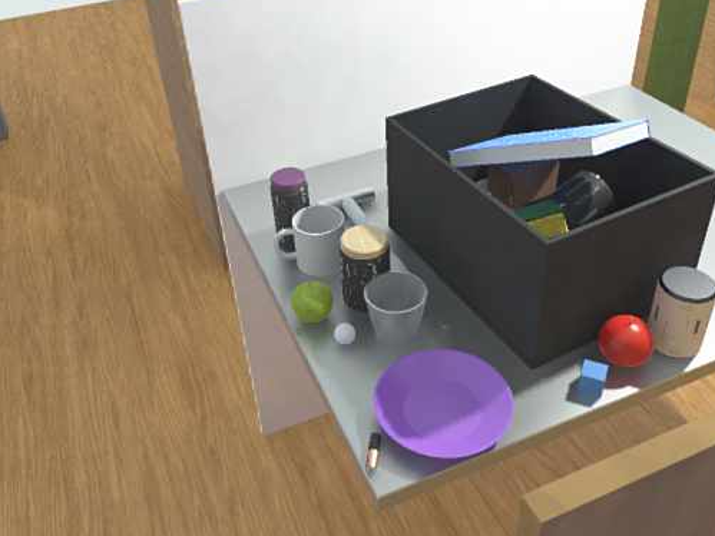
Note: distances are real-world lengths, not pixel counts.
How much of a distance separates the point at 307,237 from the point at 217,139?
1.122ft

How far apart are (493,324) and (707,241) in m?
0.433

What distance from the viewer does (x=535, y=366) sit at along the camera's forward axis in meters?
1.016

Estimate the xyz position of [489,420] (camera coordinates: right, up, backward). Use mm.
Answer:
(169, -194, -944)

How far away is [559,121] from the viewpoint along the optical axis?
1228 mm

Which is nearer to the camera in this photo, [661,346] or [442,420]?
[442,420]

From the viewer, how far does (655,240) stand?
987 millimetres

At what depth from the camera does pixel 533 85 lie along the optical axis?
4.117 ft

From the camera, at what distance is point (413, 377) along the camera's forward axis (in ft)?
3.300

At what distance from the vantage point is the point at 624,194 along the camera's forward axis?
1.152 m

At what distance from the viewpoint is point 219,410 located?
1975 mm

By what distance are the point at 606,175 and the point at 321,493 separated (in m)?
1.034

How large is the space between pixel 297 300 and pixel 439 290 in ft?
0.766

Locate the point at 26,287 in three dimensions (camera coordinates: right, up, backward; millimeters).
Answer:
(-1122, -64, -2425)

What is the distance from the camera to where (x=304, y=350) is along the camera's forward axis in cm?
106.8

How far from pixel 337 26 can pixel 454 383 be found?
71.0cm

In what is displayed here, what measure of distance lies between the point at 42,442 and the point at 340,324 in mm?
1234

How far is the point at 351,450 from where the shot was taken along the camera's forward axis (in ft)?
3.082

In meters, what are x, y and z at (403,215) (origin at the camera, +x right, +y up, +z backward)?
(0.078, 0.090, -1.225)
